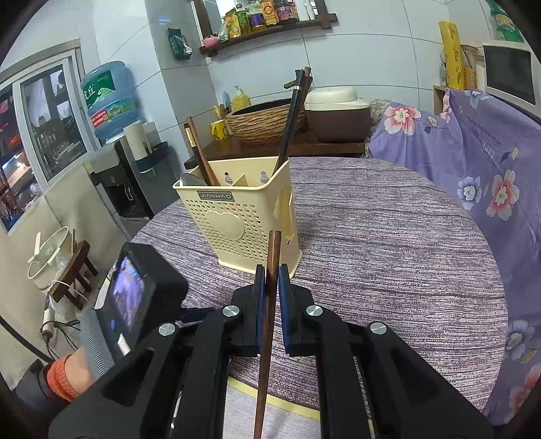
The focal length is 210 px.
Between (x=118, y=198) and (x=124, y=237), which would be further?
(x=124, y=237)

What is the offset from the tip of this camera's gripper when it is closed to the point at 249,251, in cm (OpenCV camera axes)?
(-2.9, 0.8, 14.1)

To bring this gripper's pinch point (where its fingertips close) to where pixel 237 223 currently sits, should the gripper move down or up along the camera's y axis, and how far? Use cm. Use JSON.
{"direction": "up", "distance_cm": 3.1}

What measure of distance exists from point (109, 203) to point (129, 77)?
0.70 m

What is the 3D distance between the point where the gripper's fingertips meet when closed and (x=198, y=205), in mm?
159

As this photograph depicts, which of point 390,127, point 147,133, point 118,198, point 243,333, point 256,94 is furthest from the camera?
point 256,94

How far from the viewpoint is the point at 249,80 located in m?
0.99

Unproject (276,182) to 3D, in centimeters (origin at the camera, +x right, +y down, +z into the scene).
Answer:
(0.6, -3.4, 20.2)

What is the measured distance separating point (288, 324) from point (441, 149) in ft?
2.52

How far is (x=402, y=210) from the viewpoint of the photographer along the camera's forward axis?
32.2 cm

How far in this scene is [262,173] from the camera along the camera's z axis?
258 mm

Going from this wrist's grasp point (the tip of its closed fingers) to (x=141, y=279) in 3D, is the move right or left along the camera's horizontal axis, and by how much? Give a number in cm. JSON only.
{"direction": "left", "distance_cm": 9.0}

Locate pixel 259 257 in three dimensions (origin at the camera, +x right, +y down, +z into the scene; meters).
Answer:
(-0.015, 0.051, 0.268)

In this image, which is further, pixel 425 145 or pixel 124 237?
pixel 124 237

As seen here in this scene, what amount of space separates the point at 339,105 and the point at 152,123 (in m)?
0.88

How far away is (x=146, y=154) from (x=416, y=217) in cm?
96.4

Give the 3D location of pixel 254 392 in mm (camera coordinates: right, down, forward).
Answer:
(-17, 188, 164)

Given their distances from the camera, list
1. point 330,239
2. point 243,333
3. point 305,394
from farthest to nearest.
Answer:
point 330,239 → point 305,394 → point 243,333

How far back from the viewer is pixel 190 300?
0.28m

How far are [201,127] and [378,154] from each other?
2.880 ft

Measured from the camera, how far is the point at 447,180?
0.52 m

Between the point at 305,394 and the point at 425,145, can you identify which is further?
the point at 425,145

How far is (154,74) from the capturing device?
68.9cm

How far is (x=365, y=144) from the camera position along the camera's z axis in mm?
634

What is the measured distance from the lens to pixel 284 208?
234mm

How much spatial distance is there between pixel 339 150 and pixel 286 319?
2.249 feet

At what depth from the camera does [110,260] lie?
0.92 meters
